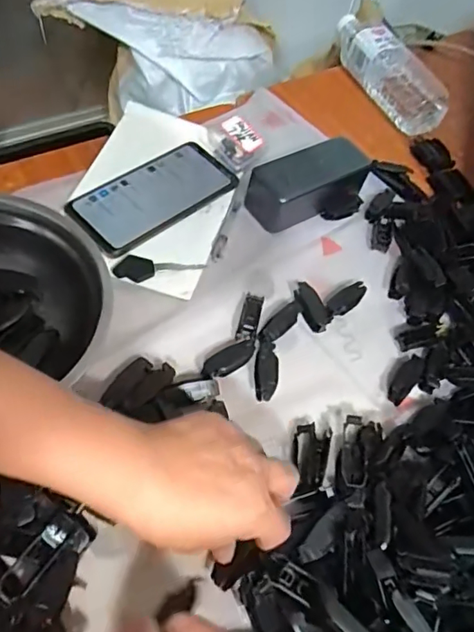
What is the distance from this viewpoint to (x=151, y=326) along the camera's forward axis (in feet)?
1.416

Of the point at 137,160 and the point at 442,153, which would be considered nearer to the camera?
the point at 137,160

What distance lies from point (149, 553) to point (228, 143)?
0.409 m

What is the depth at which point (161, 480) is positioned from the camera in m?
0.275

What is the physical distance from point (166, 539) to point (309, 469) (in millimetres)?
142

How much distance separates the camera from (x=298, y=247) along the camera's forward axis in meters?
0.512

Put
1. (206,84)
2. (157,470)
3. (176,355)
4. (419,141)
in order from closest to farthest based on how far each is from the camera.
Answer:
1. (157,470)
2. (176,355)
3. (419,141)
4. (206,84)

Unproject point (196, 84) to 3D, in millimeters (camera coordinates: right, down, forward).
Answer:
(-86, -493, 1080)

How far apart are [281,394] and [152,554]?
0.156m

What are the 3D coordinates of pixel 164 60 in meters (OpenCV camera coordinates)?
(-0.148, -0.525, 1.042)

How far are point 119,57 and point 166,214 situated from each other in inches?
31.26

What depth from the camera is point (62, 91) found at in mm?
1315

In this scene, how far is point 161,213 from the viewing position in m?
0.497

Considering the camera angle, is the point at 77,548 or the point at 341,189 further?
the point at 341,189

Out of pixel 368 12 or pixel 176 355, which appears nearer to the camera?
pixel 176 355

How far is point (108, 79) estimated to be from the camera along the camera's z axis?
120.9 centimetres

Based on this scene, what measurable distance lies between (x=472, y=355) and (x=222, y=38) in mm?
856

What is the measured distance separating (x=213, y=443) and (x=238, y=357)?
13.7 cm

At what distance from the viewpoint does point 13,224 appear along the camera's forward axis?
1.381 ft

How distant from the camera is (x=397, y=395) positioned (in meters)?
0.432

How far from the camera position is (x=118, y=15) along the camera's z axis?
1006 mm

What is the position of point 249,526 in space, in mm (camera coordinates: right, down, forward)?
(7, 118, 285)

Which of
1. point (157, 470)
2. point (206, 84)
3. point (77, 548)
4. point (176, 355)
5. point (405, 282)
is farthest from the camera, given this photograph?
point (206, 84)
